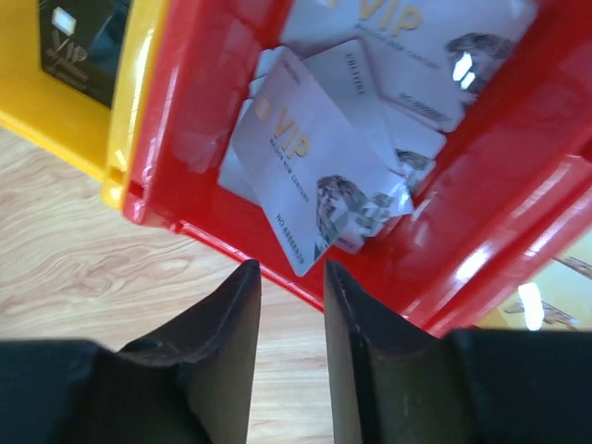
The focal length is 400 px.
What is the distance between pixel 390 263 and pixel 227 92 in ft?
0.34

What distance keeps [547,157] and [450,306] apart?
5.6 centimetres

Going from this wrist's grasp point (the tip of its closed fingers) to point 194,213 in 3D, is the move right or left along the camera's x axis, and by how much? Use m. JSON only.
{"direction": "left", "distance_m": 0.043}

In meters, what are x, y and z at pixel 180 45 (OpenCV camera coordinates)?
(-0.034, -0.052, 0.116)

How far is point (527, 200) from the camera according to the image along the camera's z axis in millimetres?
110

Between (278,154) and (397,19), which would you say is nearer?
(397,19)

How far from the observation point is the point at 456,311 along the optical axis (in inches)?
5.23

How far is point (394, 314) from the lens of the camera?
91 millimetres

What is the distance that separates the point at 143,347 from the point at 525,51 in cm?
16.3

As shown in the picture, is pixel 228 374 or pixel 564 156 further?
pixel 564 156

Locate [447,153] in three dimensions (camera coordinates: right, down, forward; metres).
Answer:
(0.067, -0.030, 0.176)

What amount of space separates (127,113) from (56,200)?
19.6 centimetres

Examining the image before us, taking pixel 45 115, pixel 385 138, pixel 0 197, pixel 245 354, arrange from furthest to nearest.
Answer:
pixel 0 197
pixel 45 115
pixel 385 138
pixel 245 354

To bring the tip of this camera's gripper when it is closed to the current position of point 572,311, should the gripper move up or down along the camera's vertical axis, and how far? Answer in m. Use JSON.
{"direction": "down", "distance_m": 0.026}

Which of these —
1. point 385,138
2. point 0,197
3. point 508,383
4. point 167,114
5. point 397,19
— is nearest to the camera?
point 508,383

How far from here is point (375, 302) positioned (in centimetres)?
9.9

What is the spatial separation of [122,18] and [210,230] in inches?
4.31

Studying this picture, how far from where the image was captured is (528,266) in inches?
4.59

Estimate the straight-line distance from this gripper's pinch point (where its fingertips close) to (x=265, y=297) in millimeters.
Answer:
128

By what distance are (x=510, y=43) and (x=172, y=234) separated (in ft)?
0.71

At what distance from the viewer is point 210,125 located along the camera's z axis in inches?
6.66

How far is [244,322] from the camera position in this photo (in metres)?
0.10

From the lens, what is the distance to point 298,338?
0.935 feet

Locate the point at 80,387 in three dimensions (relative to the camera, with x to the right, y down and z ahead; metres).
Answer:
(-0.017, 0.013, 0.032)

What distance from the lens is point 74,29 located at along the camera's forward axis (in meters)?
0.20

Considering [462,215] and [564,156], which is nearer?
[564,156]

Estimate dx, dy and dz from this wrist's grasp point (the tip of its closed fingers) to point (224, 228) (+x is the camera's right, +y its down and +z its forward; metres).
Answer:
(-0.029, -0.014, 0.052)
